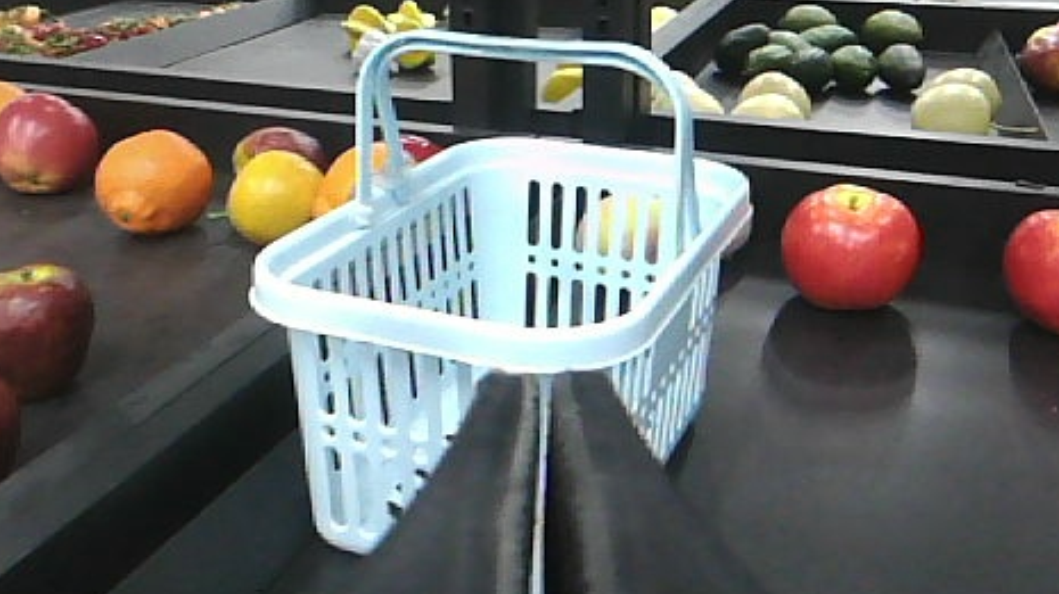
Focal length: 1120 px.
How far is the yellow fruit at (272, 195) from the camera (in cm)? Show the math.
Real span ~ 8.1 cm
Edges: (237, 231), (307, 161)
Span in the image = sqrt((307 - 237)**2 + (231 - 161)**2) = 99 px
Depth = focal length * real span / span in the image = 1120 * 8.1 / 99 = 91.6 cm
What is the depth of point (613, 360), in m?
0.47
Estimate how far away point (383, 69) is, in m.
0.60
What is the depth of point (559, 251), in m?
0.74
